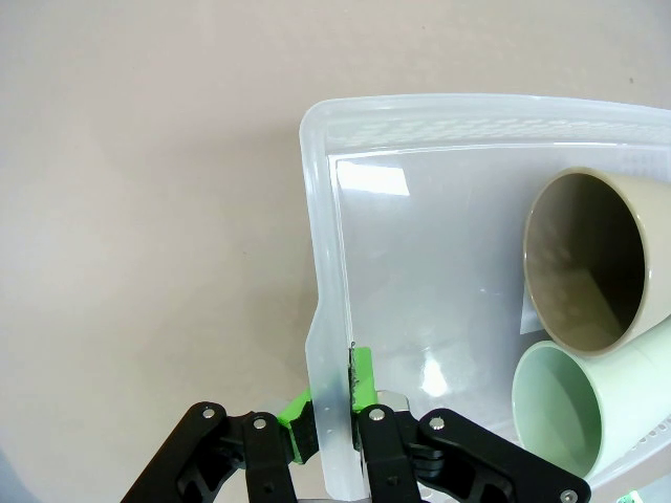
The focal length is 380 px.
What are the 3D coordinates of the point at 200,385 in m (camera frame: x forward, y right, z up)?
(0.250, -0.096, -0.092)

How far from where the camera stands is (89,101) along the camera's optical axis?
0.675ft

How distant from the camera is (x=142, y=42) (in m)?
0.196

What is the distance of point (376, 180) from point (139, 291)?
0.570 feet

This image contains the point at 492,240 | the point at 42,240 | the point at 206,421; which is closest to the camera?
the point at 206,421

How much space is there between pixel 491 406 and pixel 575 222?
4.75 inches

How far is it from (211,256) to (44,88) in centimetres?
19.0

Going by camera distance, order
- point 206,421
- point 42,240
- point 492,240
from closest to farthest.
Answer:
point 206,421 → point 492,240 → point 42,240

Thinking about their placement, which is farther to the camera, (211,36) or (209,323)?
(209,323)

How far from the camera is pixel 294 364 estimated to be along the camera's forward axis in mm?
242

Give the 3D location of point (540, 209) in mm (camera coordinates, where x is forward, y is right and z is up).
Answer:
(171, 103, 24)

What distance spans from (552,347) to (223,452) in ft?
0.527

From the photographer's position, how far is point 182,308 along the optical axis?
9.32 inches

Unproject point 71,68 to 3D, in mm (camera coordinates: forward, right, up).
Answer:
(200, -188, 134)

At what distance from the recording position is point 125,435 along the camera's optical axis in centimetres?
26.8

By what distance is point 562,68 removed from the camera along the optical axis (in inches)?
7.40

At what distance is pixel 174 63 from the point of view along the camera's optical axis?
19.9 centimetres

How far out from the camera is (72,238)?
0.230 meters

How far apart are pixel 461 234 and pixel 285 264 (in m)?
0.103

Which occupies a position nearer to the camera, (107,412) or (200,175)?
(200,175)

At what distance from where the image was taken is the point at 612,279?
0.180m

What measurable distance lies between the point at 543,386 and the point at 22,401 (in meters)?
0.453

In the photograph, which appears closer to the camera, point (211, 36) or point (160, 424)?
point (211, 36)
